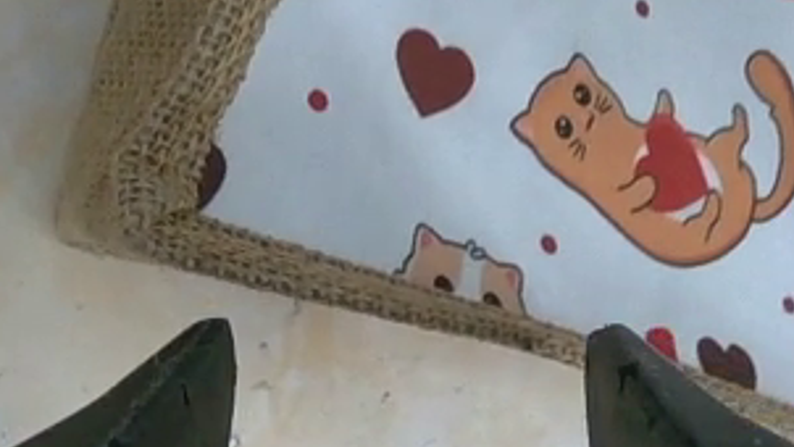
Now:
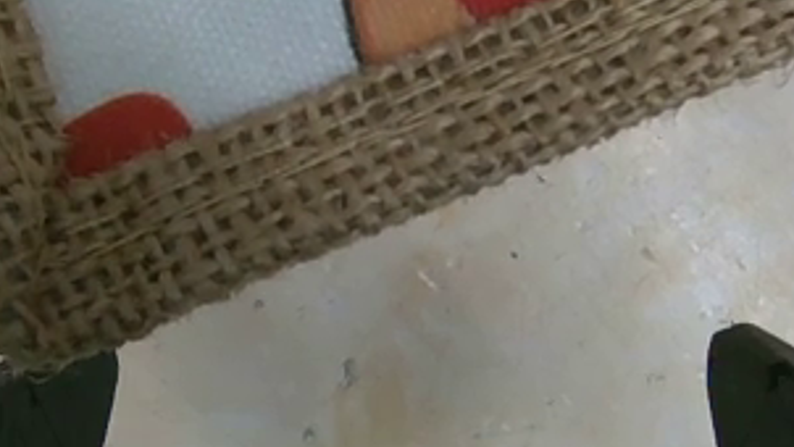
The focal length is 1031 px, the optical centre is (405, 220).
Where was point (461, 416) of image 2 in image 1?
[371, 344]
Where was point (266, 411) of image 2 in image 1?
[235, 326]
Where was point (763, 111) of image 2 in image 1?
hidden
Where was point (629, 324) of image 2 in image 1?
hidden
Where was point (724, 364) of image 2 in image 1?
on the gripper
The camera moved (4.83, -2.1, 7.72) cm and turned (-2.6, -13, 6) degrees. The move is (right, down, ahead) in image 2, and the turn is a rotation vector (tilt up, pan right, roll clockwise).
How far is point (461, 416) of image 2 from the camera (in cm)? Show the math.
Match in image 1: (371, 344)
Lens distortion: small
Corrected for the turn = (371, 344) rotated by (2.6, 13, -6) degrees = (618, 289)
Shift in x = 618 - 461 = 157 px
Pixels from centre = 618 - 405 = 213 px
Depth = (focal length * move right - pixels from centre * move ahead) / shift = (1031 * 4.83 - 213 * 7.72) / 157 = (4979.73 - 1644.36) / 157 = 3335.37 / 157 = 21.2 cm
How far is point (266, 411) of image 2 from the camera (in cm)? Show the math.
Match in image 1: (235, 326)
Lens distortion: small
Corrected for the turn = (235, 326) rotated by (2.6, 13, -6) degrees = (480, 283)
Shift in x = 480 - 266 = 214 px
Pixels from centre = 480 - 405 = 75 px
Depth = (focal length * move right - pixels from centre * move ahead) / shift = (1031 * 4.83 - 75 * 7.72) / 214 = (4979.73 - 579) / 214 = 4400.73 / 214 = 20.6 cm
